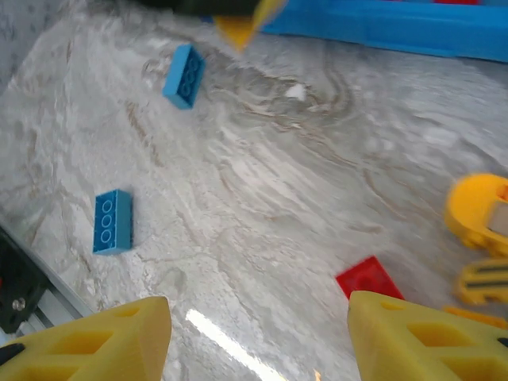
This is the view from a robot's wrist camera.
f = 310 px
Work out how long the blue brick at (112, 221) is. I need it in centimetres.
7 centimetres.

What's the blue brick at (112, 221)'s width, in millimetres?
39 millimetres, roughly.

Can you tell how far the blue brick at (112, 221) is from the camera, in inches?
12 inches or so.

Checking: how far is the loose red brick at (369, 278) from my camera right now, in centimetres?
The depth is 21 centimetres.

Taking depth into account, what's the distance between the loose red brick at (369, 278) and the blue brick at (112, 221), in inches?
Somewhere around 10 inches.

